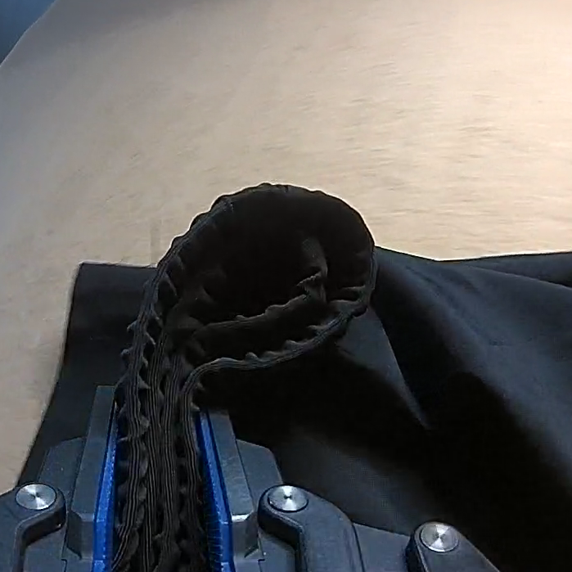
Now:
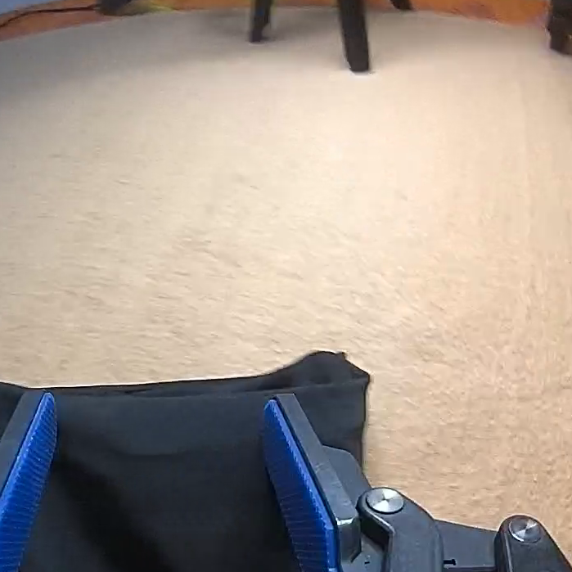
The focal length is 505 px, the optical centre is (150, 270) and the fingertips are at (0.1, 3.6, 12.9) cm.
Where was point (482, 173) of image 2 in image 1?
out of view
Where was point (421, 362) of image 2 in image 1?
out of view
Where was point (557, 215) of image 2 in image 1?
out of view
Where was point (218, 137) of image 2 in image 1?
[447, 41]
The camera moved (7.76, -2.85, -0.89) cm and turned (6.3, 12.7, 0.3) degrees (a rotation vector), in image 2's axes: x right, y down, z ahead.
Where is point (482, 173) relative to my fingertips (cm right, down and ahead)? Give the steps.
Same point in image 1: out of view, so can't triangulate
Estimated depth ~ 19.5 cm
Right of the camera ~ 15.5 cm
Down from the camera ~ -4.5 cm
From the fingertips = (right, down, depth) - fingertips = (15.5, -4.5, 19.5) - (0.1, 3.6, 12.9) = (15.4, -8.1, 6.6) cm
Between the fingers? no
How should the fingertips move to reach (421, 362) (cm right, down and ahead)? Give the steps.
Same point in image 1: out of view, so can't triangulate
Estimated depth ~ 15.8 cm
Right of the camera ~ 9.6 cm
Down from the camera ~ 3.3 cm
From the fingertips = (right, down, depth) - fingertips = (9.6, 3.3, 15.8) - (0.1, 3.6, 12.9) = (9.5, -0.3, 2.9) cm
Between the fingers? no
